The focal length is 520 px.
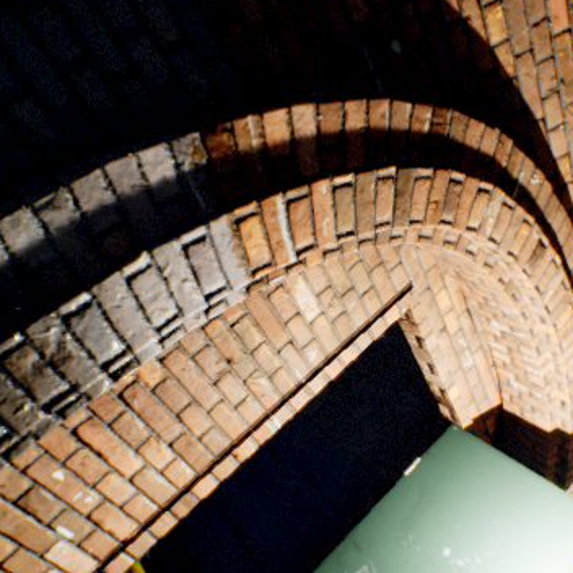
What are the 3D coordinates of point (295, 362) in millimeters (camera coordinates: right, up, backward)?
(54, -357, -2407)

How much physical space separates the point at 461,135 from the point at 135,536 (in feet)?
6.84

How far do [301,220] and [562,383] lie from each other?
2.05 meters

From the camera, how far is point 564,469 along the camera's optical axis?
308 centimetres

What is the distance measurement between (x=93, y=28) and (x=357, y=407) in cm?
332

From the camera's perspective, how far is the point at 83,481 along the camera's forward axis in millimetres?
2066

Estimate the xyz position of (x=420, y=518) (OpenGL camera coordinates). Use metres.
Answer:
(0.77, -1.33, -2.82)

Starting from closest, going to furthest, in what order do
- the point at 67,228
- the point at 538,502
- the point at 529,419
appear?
1. the point at 67,228
2. the point at 538,502
3. the point at 529,419

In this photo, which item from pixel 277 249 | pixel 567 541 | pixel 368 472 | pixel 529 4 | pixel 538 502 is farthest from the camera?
pixel 368 472

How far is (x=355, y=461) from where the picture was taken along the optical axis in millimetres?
3781

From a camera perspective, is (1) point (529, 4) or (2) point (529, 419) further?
(2) point (529, 419)

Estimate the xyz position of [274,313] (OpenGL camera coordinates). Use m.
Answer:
(-0.04, -0.12, -2.28)

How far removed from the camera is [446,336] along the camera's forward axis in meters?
2.89

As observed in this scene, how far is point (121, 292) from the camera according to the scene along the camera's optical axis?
144cm

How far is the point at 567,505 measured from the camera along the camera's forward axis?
96.9 inches

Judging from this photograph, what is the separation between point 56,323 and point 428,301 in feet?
6.25

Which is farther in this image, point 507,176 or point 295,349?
point 295,349

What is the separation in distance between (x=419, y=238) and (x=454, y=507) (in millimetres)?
1667

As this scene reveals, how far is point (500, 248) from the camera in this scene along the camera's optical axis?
2.16m

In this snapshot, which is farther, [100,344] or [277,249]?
[277,249]

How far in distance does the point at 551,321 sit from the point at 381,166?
1.41m

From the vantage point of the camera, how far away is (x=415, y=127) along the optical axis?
184cm

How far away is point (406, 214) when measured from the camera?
185 cm
